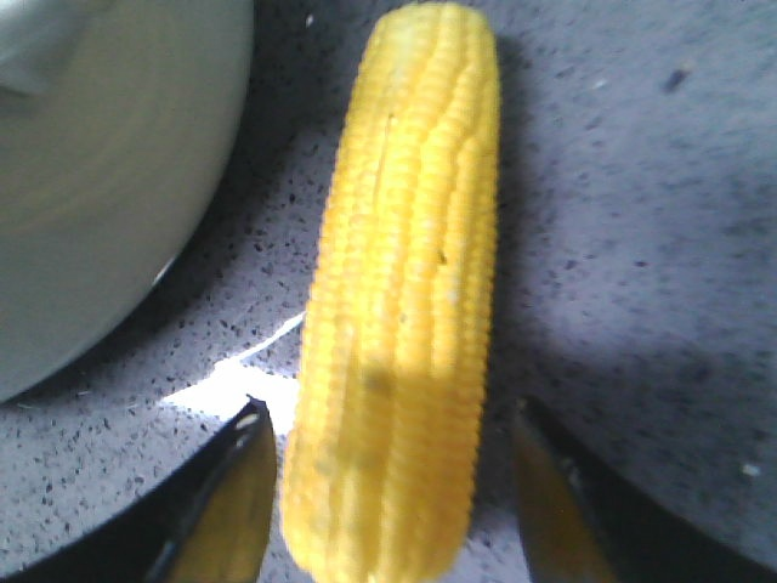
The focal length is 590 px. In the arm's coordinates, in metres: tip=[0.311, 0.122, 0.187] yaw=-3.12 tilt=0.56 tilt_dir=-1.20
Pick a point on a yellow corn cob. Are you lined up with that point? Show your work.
Yellow corn cob: pixel (381, 454)
Where the gripper would land: (411, 432)
Offset right in the image ≈ -0.007 m
Offset up in the image ≈ -0.005 m
Image right, in the arm's axes = (cos(yaw), sin(yaw)) = (cos(-3.12), sin(-3.12)) = (-1.000, -0.022)
Image up, in the arm's axes = (-sin(yaw), cos(yaw)) = (0.022, -1.000)
Move = offset right × image right + offset up × image up = -0.007 × (-1.000, -0.022) + (-0.005) × (0.022, -1.000) = (0.007, 0.005) m
Target = tip + move = (0.311, 0.122) + (0.007, 0.005) = (0.318, 0.127) m
Length of the move = √(0.007² + 0.005²) = 0.009 m
Lined up (within 0.02 m)? 0.009 < 0.02, so yes
